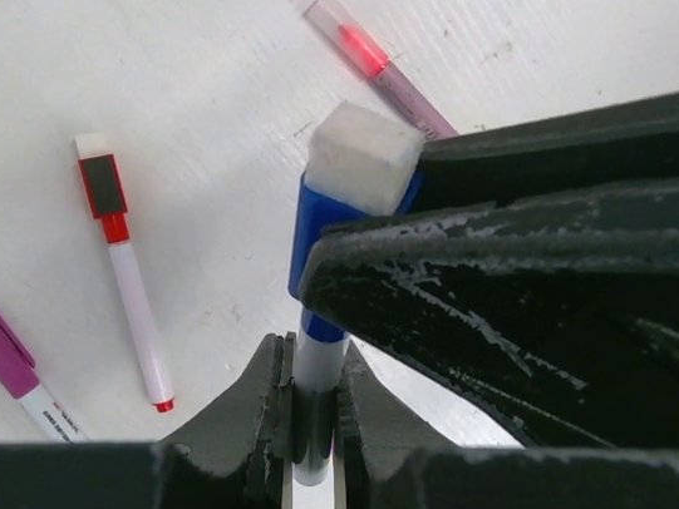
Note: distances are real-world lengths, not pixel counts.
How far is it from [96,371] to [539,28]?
0.866 ft

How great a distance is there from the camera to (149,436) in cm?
22.6

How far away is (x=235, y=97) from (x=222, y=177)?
3.4 cm

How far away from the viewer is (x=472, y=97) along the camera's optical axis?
0.27 metres

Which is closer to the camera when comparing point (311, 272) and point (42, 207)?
point (311, 272)

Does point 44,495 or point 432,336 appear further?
point 432,336

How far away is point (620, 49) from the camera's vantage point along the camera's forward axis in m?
0.30

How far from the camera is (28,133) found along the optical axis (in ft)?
0.68

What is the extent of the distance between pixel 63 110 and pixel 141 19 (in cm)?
4.8

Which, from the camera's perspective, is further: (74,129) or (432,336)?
(74,129)

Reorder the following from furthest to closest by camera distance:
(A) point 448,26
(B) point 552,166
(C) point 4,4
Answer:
1. (A) point 448,26
2. (C) point 4,4
3. (B) point 552,166

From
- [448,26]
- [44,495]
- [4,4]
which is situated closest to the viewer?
[44,495]

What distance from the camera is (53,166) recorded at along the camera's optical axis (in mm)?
209

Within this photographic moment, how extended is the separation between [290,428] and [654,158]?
0.08 m

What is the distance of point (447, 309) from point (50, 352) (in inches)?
7.64

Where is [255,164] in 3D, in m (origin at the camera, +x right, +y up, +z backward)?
(-0.036, 0.038, -0.235)

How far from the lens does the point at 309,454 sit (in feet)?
0.38

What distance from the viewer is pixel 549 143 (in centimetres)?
6.8

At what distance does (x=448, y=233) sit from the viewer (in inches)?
2.70

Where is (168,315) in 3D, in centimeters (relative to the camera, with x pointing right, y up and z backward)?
(-7.2, -2.6, -22.6)

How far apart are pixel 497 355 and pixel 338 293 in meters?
0.02

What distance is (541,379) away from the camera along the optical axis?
0.224ft

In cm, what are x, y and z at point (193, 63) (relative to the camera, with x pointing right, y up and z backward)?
(-6.0, 7.9, -22.5)
